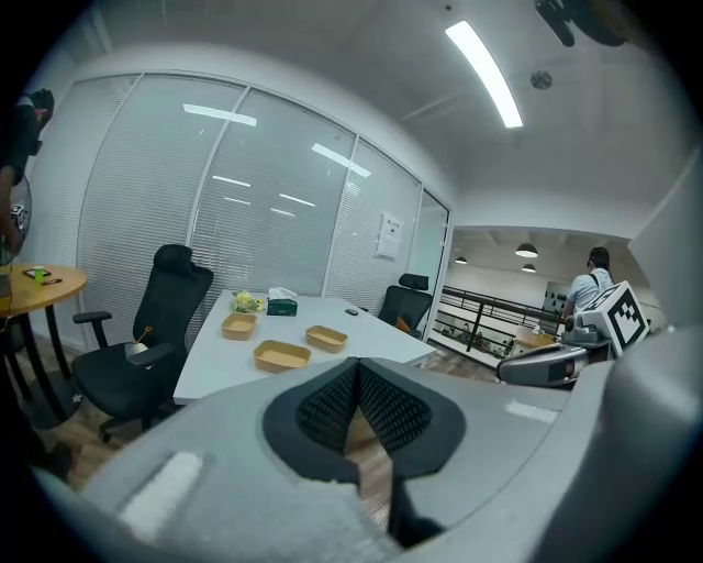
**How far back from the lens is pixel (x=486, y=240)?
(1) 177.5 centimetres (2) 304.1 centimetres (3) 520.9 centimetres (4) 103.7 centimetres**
2

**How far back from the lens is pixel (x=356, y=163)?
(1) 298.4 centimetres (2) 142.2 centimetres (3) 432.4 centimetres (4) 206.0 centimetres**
2

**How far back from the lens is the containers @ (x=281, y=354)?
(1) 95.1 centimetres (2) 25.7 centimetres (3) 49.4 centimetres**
3

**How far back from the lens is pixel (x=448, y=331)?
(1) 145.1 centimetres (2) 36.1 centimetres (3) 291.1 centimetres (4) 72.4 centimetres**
3

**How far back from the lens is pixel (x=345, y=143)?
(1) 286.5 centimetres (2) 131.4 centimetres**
2

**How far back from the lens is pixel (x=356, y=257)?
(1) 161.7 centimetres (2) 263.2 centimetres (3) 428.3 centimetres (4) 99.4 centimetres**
1

